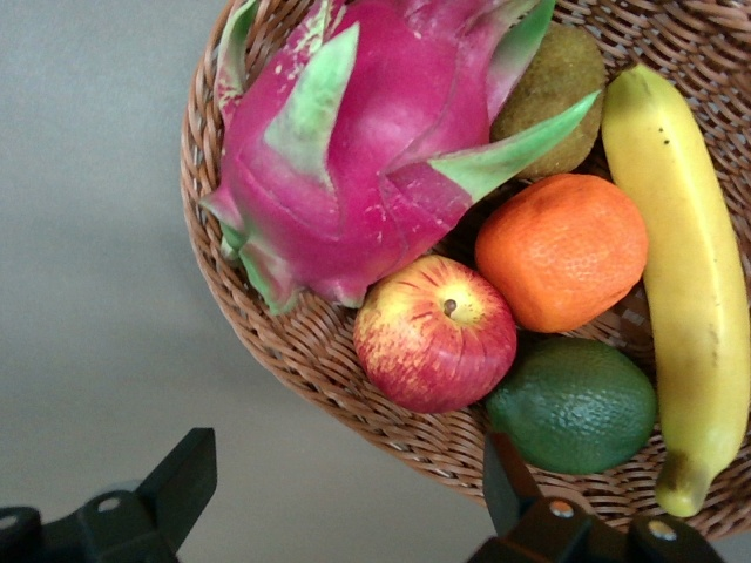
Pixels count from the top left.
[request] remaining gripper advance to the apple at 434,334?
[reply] 2.5 centimetres from the fingertips.
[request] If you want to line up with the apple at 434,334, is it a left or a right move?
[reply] The apple at 434,334? right.
